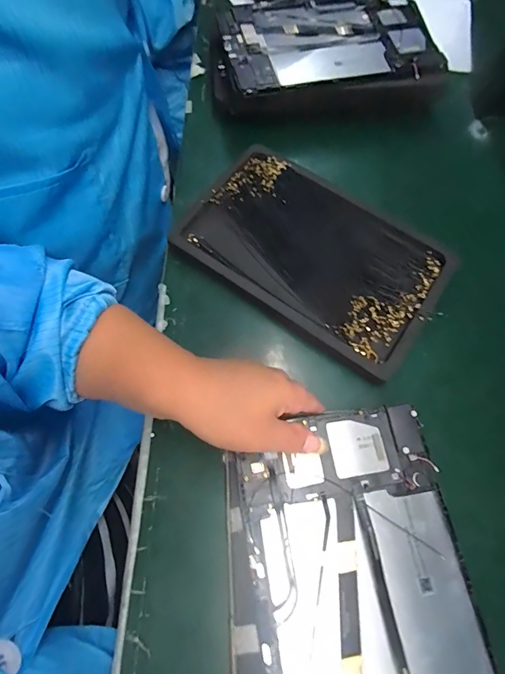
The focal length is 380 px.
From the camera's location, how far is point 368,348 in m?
0.35

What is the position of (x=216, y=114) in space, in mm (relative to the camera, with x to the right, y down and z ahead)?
(-44, -269, 447)

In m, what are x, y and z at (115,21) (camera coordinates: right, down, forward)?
(-0.101, -0.231, 0.267)

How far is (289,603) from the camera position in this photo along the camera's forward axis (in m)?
0.27

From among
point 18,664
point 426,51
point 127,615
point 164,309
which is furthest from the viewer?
point 426,51

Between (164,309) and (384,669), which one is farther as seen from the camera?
(164,309)

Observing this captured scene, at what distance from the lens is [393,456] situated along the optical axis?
30.4cm

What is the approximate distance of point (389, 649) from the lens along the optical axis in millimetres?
263

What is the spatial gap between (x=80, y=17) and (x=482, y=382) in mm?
435

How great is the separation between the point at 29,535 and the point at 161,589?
0.11m

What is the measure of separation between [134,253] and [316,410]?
0.28 m

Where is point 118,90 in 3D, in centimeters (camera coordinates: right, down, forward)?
(-11.1, -20.4, 30.4)

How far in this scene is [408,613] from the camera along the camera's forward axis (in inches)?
10.65

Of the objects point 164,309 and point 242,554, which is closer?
point 242,554

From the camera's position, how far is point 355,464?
30.4 centimetres

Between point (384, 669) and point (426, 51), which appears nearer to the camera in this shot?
point (384, 669)

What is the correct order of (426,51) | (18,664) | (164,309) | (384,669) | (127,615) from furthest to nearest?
(426,51)
(164,309)
(127,615)
(384,669)
(18,664)

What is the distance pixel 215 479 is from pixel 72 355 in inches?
6.05

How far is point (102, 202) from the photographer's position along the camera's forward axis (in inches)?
14.23

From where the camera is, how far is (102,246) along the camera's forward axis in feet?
1.31

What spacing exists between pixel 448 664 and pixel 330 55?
21.76 inches

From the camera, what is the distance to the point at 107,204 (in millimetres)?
369

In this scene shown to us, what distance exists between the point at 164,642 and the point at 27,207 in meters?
0.35
